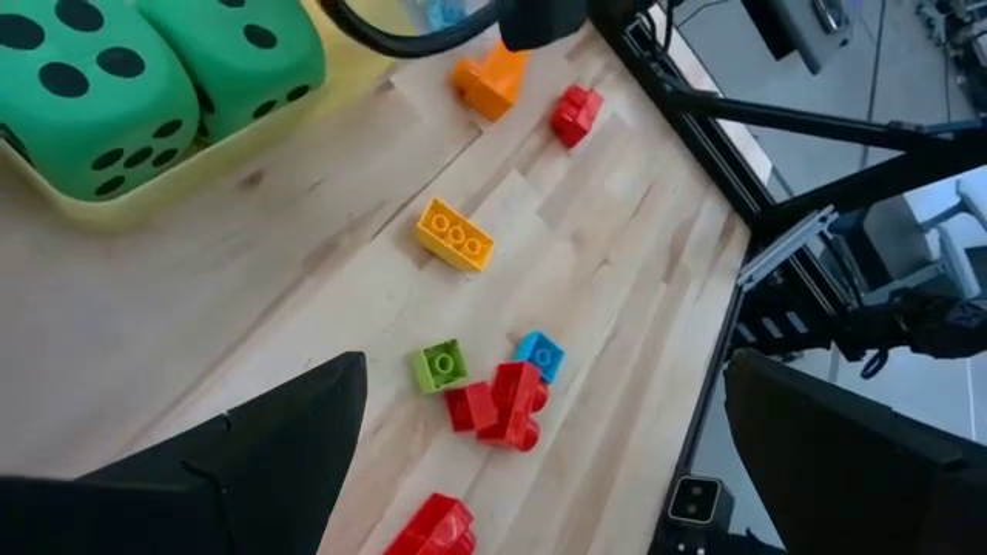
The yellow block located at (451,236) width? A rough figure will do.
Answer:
38 mm
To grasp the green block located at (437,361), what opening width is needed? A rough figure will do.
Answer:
37 mm
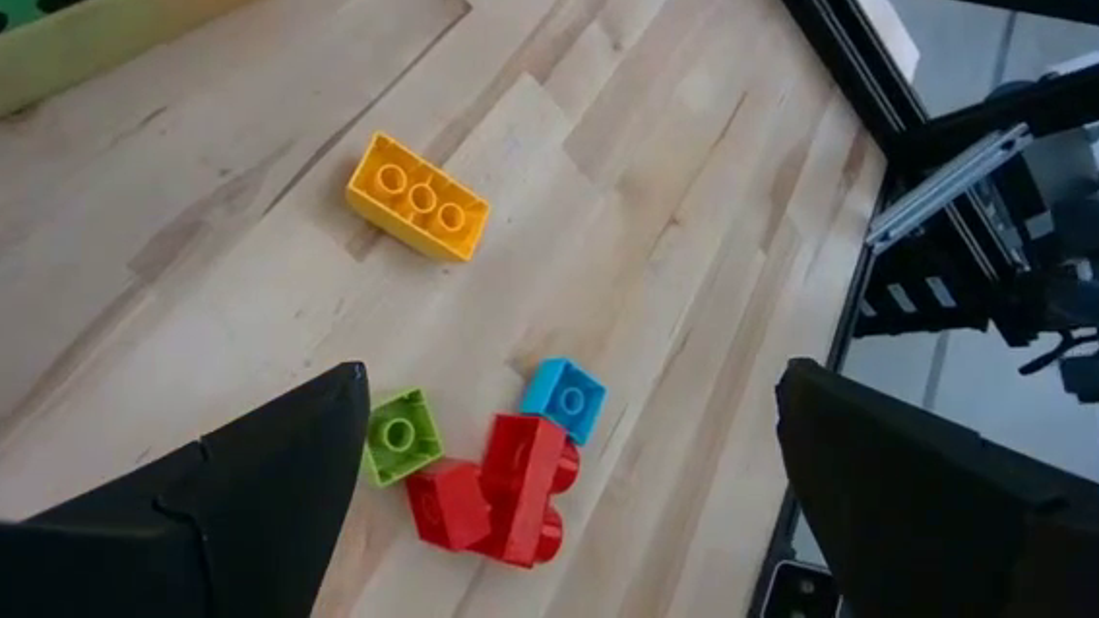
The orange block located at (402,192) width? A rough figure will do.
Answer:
35 mm
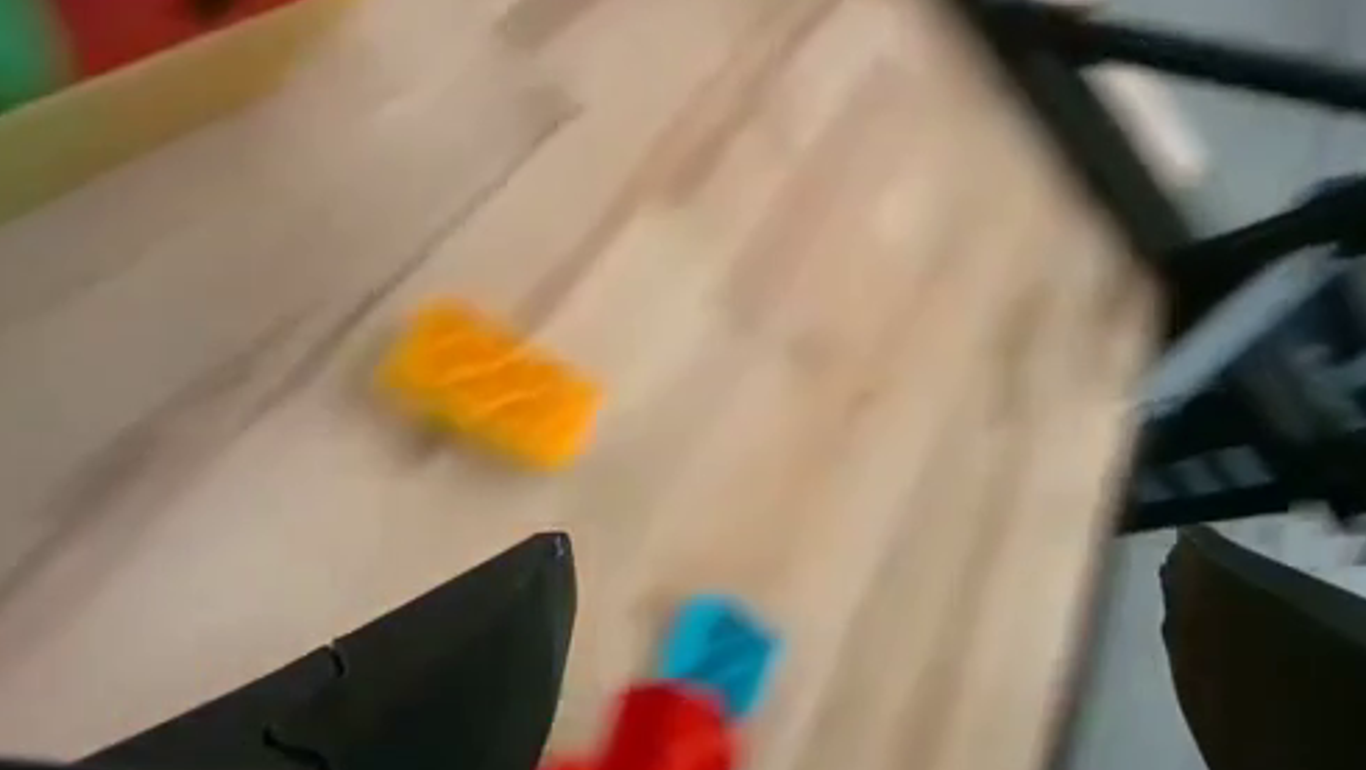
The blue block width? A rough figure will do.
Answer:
39 mm
